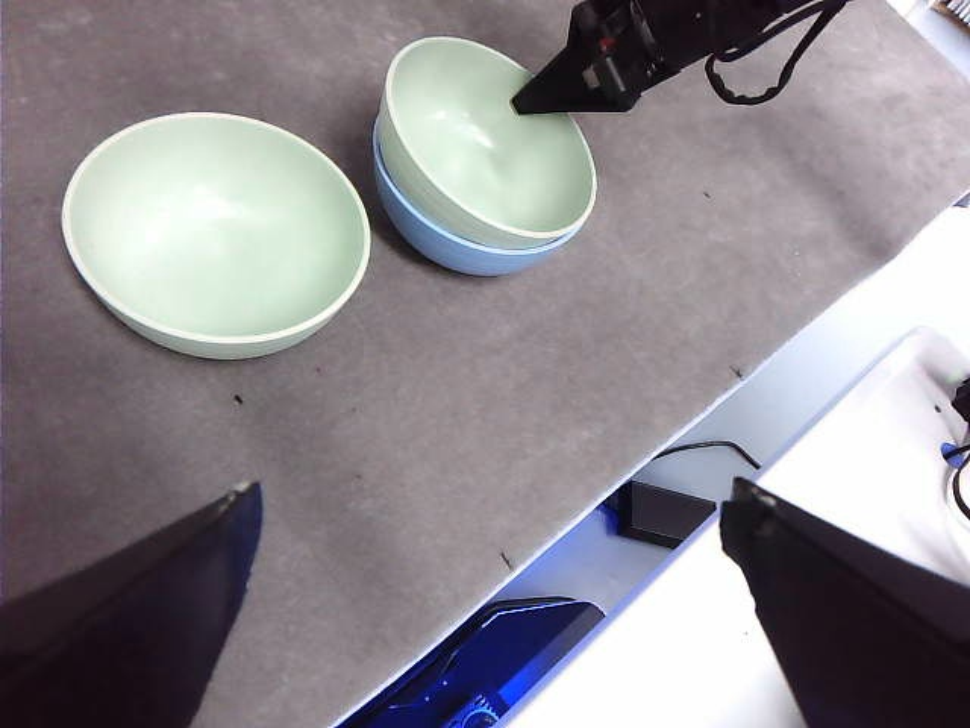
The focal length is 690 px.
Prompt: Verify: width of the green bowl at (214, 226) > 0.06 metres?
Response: yes

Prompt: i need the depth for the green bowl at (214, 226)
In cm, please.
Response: It's roughly 38 centimetres from the lens.

